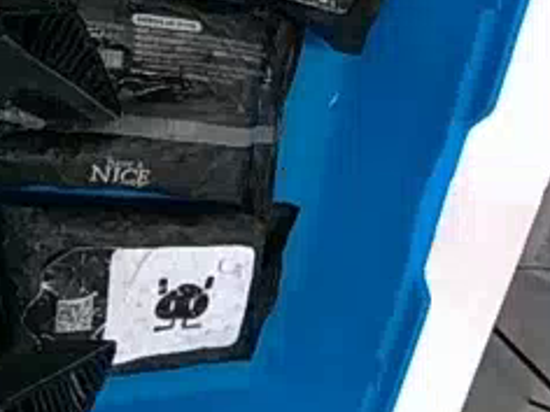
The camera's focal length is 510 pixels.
- less depth (the point at column 432, row 396 vs the point at column 504, row 15): the point at column 504, row 15
- the point at column 129, row 73 depth value: 7.3 inches
- the point at column 341, row 136 depth (from camera): 10.3 inches
- depth reading for the point at column 425, row 301: 9.2 inches
- the point at column 210, row 296 range from camera: 9.1 inches
- depth at the point at column 245, row 287: 9.4 inches
- straight-line distance the point at column 341, row 136 to the point at column 432, row 396: 10.4 inches
